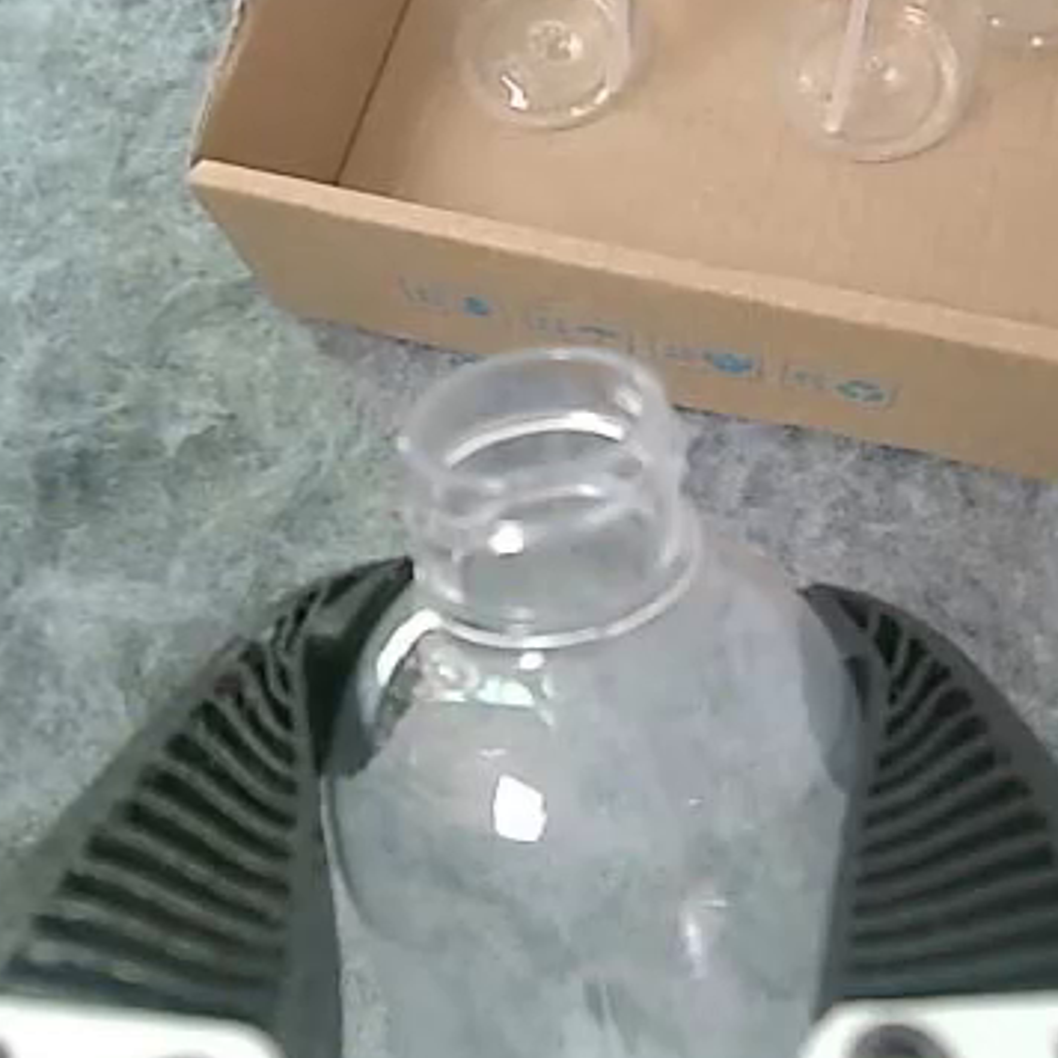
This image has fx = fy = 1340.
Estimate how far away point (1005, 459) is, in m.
0.244
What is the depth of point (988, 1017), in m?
0.078
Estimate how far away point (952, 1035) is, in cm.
7.7
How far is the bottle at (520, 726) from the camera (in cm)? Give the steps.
Physical span ≈ 4.5 cm
Endpoints: (337, 726), (854, 726)
Span in pixels = 854 - 337 = 517 px
Distance = focal length × physical span / span in pixels = 1340 × 4.5 / 517 = 11.7 cm
